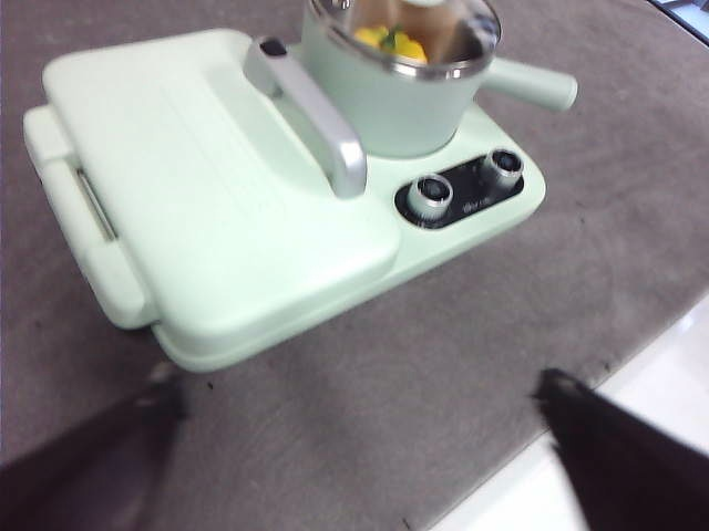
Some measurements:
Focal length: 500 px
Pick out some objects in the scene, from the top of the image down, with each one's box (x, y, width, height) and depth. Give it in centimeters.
light green cooking pot: [301, 0, 276, 157], 38.0 cm
yellow toy vegetable: [354, 25, 74, 38], 42.2 cm

